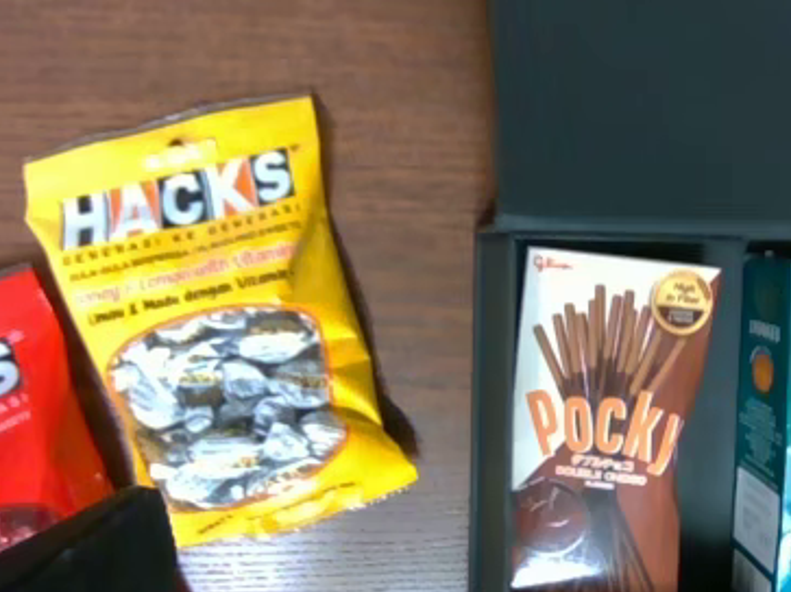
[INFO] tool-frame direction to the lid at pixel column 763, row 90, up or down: up
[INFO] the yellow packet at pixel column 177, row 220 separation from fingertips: 0.212 m
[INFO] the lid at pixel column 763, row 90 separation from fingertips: 0.201 m
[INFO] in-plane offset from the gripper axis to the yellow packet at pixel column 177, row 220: 0.117 m left, 0.025 m down
